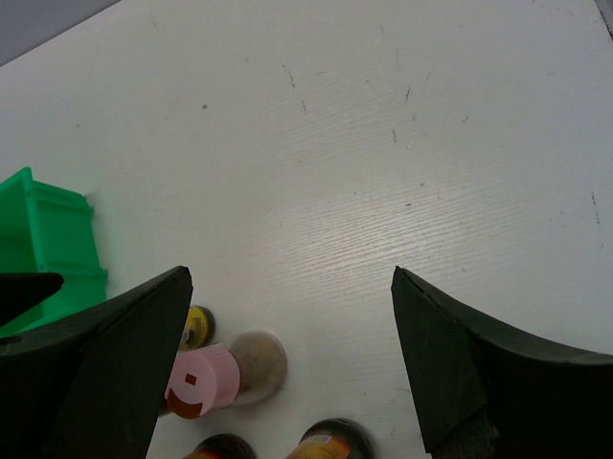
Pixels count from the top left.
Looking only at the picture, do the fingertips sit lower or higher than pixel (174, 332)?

higher

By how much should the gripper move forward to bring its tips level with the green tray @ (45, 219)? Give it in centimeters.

approximately 18.7 cm

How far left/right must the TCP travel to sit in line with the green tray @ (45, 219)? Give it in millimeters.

282 mm left

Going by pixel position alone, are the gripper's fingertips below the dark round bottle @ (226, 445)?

no

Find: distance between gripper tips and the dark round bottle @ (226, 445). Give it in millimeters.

approximately 264 mm

